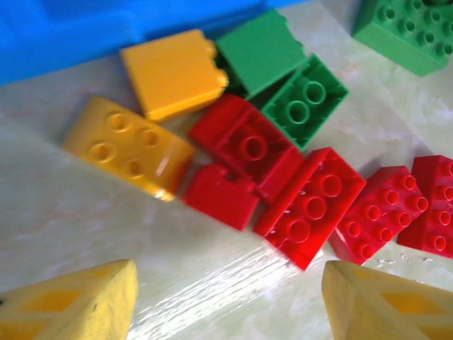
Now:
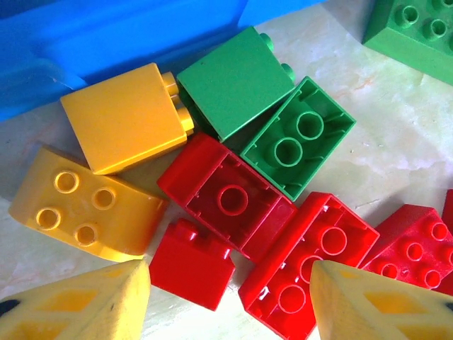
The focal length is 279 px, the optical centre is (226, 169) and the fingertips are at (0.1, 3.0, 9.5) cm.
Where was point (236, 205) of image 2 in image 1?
[257, 152]
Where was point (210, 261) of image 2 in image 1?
[237, 192]
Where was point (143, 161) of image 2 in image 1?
[182, 113]
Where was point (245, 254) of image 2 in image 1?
[264, 191]
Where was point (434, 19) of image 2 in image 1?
[407, 18]
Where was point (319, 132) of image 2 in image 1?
[322, 98]
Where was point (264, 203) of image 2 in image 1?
[279, 152]
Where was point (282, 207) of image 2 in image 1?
[293, 155]
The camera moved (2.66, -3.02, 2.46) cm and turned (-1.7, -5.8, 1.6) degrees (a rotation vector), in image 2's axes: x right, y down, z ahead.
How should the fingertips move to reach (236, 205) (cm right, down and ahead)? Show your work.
Same point in image 1: (257, 152)
Lens distortion: small
Corrected for the turn = (257, 152) rotated by (1.7, 5.8, -1.6) degrees = (286, 142)
Parallax in y = 142 − 205 = -63 px
Pixels from centre = 142 − 169 = -27 px
Depth = (focal length × move down − pixels from centre × move ahead) / parallax = (279 × (-3.02) − (-27) × 2.46) / (-63) = (-842.58 − (-66.42)) / (-63) = -776.16 / (-63) = 12.3 cm
Right of the camera = (x − centre x) × depth / focal length = (236 − 226) × 12.3 / 279 = 0.4 cm
Down from the camera = (y − centre y) × depth / focal length = (205 − 169) × 12.3 / 279 = 1.6 cm
From the fingertips = (right, down, depth) − fingertips = (0.4, 1.6, 12.3) − (0.1, 3.0, 9.5) = (0.3, -1.4, 2.8) cm
Would closing now pinch that exact spot? no
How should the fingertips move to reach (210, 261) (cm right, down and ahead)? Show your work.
Same point in image 1: (237, 192)
Lens distortion: small
Corrected for the turn = (237, 192) rotated by (1.7, 5.8, -1.6) degrees = (266, 183)
Parallax in y = 183 − 261 = -78 px
Pixels from centre = 183 − 169 = 14 px
Depth = (focal length × move down − pixels from centre × move ahead) / parallax = (279 × (-3.02) − 14 × 2.46) / (-78) = (-842.58 − 34.44) / (-78) = -877.02 / (-78) = 11.2 cm
Right of the camera = (x − centre x) × depth / focal length = (210 − 226) × 11.2 / 279 = -0.6 cm
Down from the camera = (y − centre y) × depth / focal length = (261 − 169) × 11.2 / 279 = 3.7 cm
From the fingertips = (right, down, depth) − fingertips = (-0.6, 3.7, 11.2) − (0.1, 3.0, 9.5) = (-0.7, 0.7, 1.7) cm
Would closing now pinch that exact spot? maybe
